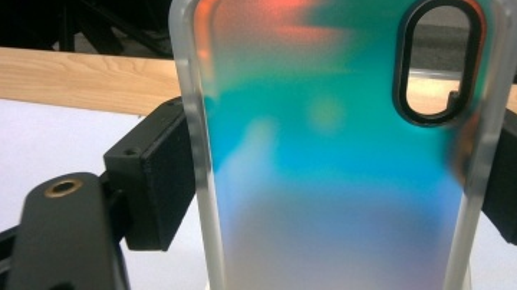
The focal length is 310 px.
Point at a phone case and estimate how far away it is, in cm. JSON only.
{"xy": [343, 147], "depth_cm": 8.5}
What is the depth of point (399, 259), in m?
0.10
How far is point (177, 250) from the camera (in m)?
0.23
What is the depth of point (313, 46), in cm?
7.5
